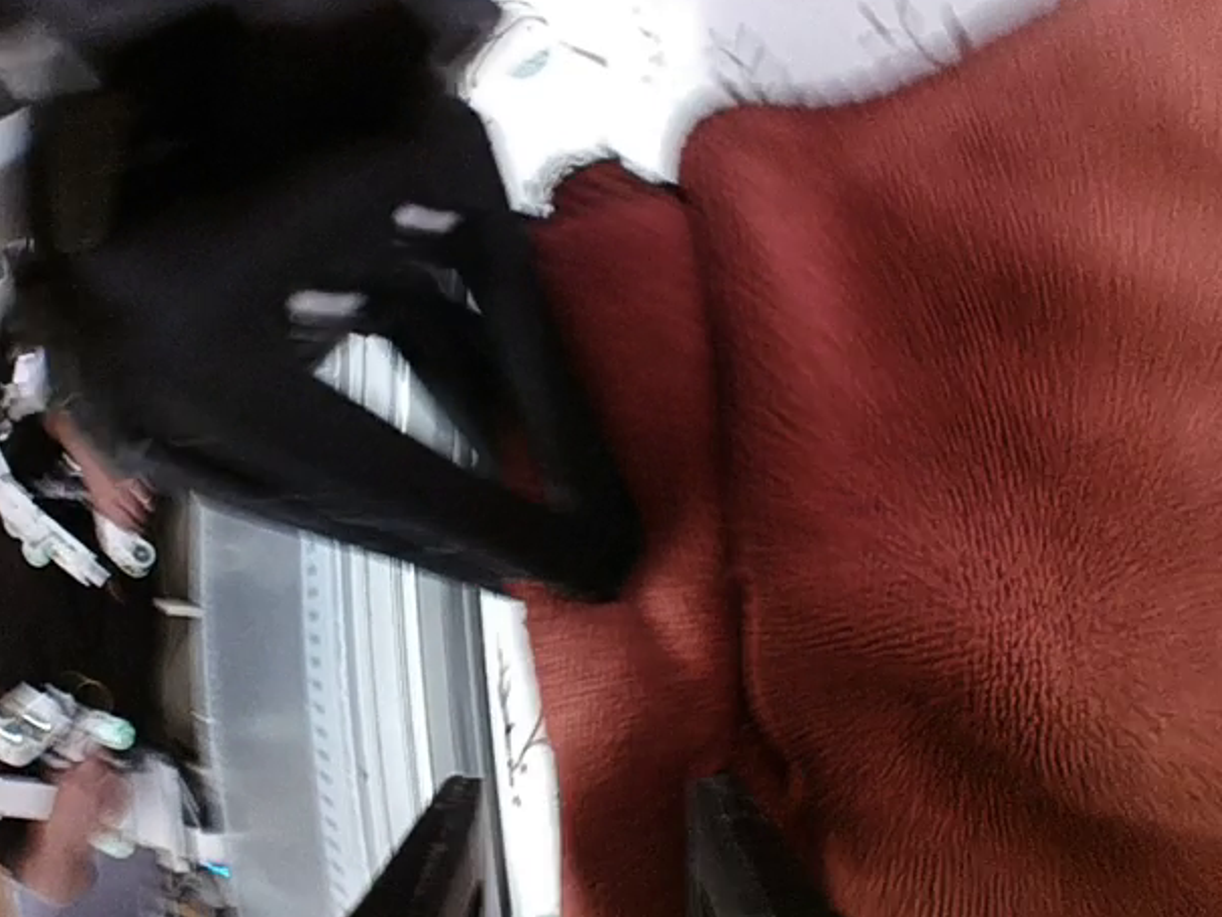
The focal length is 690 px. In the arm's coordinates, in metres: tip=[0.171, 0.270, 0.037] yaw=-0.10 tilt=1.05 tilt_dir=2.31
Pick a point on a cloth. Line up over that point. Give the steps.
Cloth: pixel (924, 600)
Going straight down, the gripper lands at: (618, 794)
Gap right in the picture ≈ 0.040 m
Gap up in the picture ≈ 0.028 m
Picture right, in the arm's axes = (cos(yaw), sin(yaw)) = (cos(-0.10), sin(-0.10)) = (0.995, -0.100)
Picture up, in the arm's axes = (-sin(yaw), cos(yaw)) = (0.100, 0.995)
Move = gap right · picture right + gap up · picture up = 0.040 · (0.995, -0.100) + 0.028 · (0.100, 0.995) = (0.043, 0.024) m
New position = tip + move = (0.171, 0.270) + (0.043, 0.024) = (0.214, 0.294) m
Length of the move = √(0.043² + 0.024²) = 0.049 m
Lined up before moving (within 0.02 m)? 0.049 ≥ 0.02, so no
